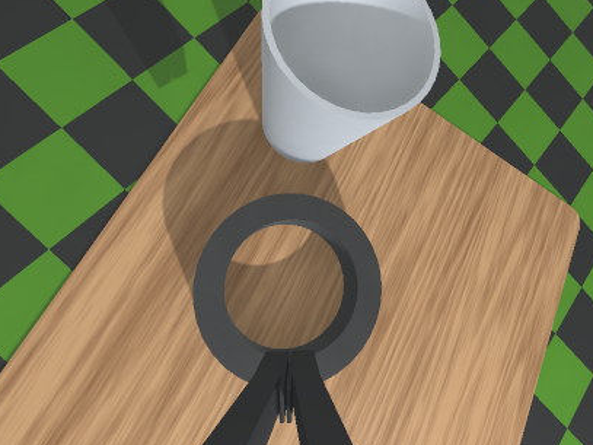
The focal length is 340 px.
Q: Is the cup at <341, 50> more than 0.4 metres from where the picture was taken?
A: no
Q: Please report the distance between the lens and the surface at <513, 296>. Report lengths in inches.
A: 9.8 inches
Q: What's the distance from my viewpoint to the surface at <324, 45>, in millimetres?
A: 191 millimetres
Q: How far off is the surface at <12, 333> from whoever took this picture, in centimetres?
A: 18.3 centimetres
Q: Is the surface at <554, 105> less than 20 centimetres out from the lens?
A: no
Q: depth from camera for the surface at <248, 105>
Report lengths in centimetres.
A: 22.3 centimetres
